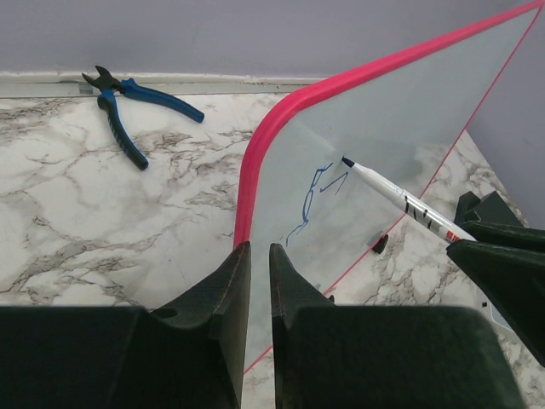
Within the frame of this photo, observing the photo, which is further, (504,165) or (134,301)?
(504,165)

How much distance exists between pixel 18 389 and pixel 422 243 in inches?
23.08

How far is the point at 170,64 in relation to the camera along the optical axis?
475 millimetres

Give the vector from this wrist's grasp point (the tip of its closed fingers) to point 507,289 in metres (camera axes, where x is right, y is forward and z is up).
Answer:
(0.126, 0.020, -0.023)

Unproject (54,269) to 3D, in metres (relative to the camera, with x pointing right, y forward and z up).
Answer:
(-0.211, 0.315, -0.058)

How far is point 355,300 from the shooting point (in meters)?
0.444

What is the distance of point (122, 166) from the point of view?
39.0 centimetres

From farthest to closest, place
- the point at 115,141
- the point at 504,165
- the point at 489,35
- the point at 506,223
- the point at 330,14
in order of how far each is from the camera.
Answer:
the point at 504,165 → the point at 506,223 → the point at 330,14 → the point at 115,141 → the point at 489,35

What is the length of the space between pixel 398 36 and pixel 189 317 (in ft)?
2.326

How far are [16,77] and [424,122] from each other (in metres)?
0.449

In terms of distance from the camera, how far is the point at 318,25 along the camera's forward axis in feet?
1.734

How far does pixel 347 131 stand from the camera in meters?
0.159

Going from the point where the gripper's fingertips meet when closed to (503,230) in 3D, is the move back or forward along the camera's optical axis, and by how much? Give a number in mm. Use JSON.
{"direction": "forward", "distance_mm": 25}

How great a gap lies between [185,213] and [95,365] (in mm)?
379

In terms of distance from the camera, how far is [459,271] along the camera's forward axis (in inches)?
21.92

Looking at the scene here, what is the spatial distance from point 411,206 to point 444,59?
0.102 m

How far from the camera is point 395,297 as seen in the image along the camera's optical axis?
1.557 ft

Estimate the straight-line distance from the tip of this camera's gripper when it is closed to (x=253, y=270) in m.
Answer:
0.026

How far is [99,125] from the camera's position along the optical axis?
401mm

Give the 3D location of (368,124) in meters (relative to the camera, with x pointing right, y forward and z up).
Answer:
(0.048, 0.173, 0.044)

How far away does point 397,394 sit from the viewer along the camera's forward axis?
2.9cm

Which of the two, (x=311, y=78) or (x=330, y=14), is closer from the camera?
(x=330, y=14)

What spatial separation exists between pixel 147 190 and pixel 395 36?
542mm

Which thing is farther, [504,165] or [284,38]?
[504,165]

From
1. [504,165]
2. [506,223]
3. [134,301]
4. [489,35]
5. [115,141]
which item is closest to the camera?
[489,35]

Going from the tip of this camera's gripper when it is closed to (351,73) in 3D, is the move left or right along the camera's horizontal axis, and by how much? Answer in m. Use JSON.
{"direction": "right", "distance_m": 0.038}

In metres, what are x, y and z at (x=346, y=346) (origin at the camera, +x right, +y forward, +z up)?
(0.007, 0.032, -0.013)
